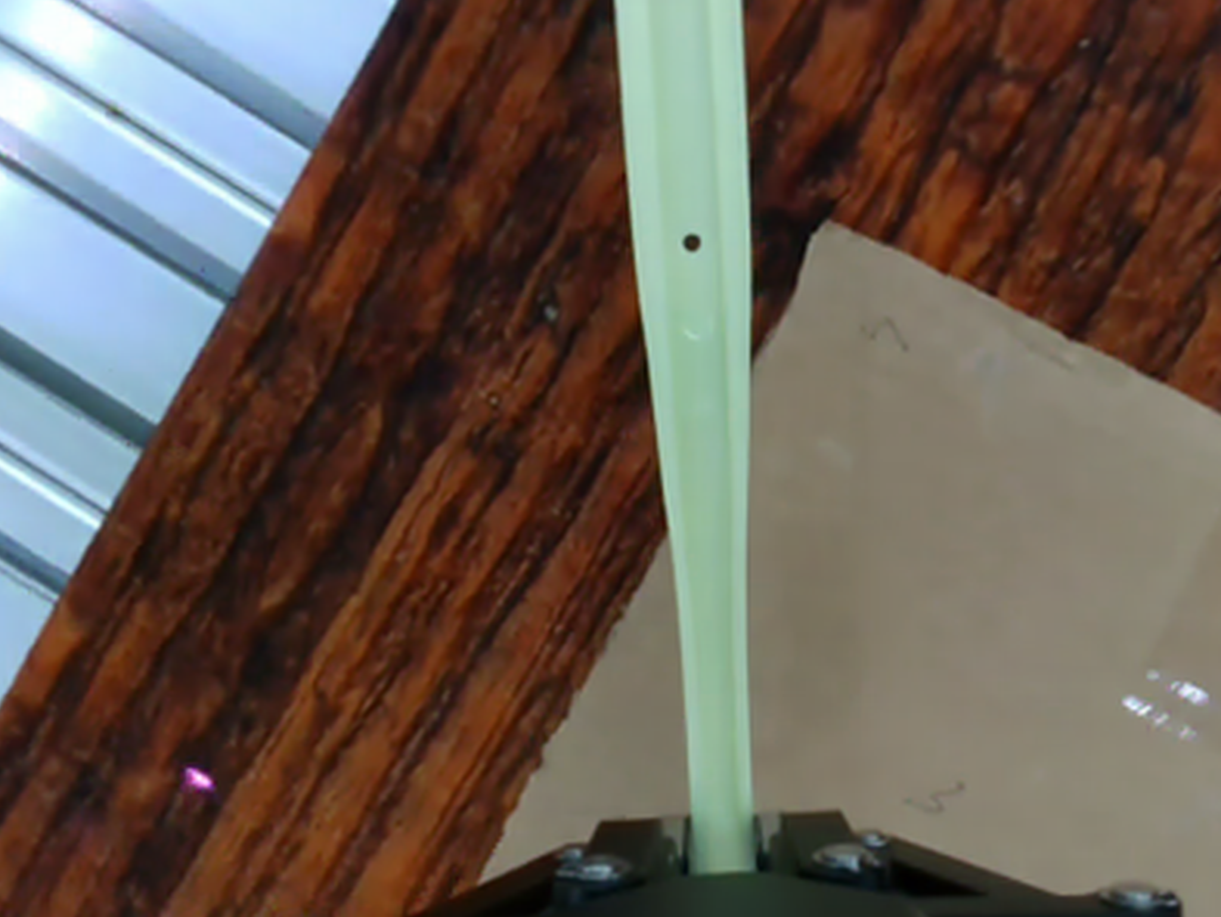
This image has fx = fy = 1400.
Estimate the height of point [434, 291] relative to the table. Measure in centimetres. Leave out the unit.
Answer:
0.0
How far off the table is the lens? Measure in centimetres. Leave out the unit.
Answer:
31.2
